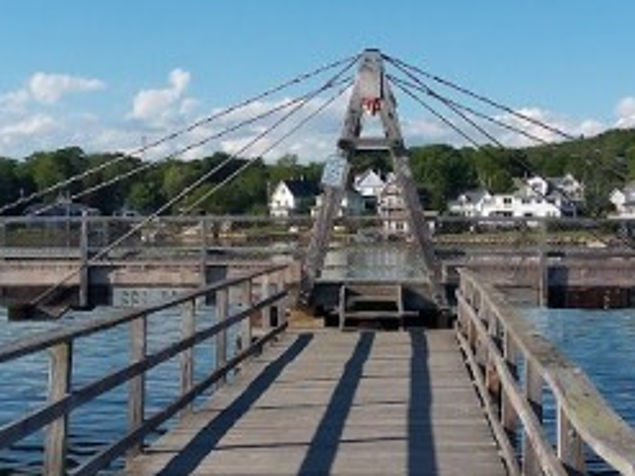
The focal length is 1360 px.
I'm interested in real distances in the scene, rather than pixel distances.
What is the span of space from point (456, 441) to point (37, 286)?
45.7 ft

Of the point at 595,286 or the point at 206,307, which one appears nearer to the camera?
the point at 595,286

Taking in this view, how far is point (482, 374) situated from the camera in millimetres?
13209

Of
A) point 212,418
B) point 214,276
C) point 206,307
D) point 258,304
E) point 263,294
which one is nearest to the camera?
point 212,418

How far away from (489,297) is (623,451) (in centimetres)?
725

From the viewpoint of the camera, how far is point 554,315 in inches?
1828

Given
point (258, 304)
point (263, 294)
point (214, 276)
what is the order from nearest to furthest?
point (258, 304) < point (263, 294) < point (214, 276)

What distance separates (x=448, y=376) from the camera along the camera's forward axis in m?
14.2

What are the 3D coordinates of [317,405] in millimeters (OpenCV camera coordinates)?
(4, 1488, 12218)

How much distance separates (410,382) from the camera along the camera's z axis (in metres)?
13.8

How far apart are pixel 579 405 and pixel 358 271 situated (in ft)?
57.2

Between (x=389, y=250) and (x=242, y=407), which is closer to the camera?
(x=242, y=407)

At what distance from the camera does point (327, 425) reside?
35.9ft

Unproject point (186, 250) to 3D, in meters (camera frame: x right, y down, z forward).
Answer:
(-2.43, 0.24, 25.49)

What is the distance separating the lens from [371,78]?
21360 mm

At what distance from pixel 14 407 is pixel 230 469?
13.2m

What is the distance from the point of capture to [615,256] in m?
22.0

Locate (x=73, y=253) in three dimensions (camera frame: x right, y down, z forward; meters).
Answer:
(-4.46, 0.28, 25.15)

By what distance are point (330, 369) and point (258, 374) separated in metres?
0.87

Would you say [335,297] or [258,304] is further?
[335,297]

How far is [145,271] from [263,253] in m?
2.77

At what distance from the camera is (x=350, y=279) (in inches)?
871

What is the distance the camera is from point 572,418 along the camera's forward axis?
4872mm
